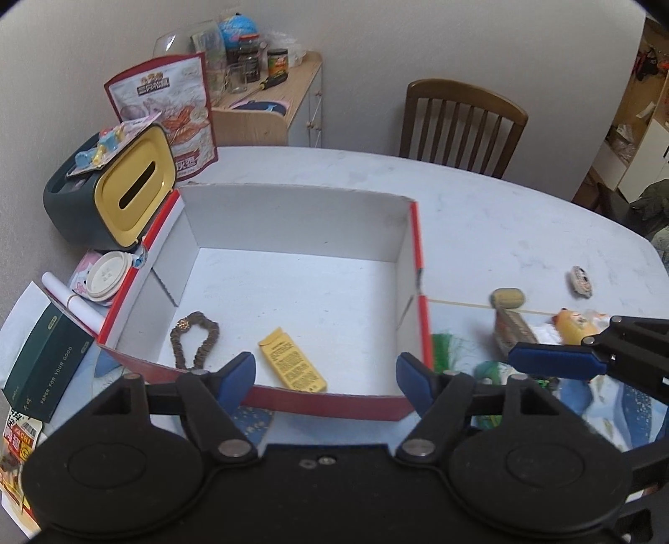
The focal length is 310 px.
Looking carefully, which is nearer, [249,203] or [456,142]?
[249,203]

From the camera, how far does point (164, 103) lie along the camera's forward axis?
391 millimetres

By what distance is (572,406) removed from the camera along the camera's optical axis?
0.960 ft

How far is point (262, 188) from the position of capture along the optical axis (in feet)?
1.097

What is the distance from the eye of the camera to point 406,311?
1.024ft

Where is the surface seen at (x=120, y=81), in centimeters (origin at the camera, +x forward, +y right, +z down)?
(33.5, -33.6, -32.8)

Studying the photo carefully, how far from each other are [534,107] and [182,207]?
1.296 meters

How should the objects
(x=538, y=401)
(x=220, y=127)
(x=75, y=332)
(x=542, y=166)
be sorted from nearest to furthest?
(x=538, y=401) → (x=75, y=332) → (x=220, y=127) → (x=542, y=166)

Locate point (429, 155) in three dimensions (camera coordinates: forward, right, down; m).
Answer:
(1.088, 0.386, -0.505)

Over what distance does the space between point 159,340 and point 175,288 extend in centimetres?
6.8

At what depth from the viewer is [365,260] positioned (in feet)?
1.345

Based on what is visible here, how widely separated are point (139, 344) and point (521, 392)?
1.082 feet

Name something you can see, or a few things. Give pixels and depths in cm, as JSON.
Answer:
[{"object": "box", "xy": [411, 234], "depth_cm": 31.2}, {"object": "white bench", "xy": [501, 218], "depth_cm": 48.0}]

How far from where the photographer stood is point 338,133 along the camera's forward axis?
1168 mm

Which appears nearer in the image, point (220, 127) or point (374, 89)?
point (220, 127)

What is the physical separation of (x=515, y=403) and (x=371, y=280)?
32.1 centimetres

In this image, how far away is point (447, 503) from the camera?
1.71 inches

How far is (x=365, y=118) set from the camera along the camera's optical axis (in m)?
1.096
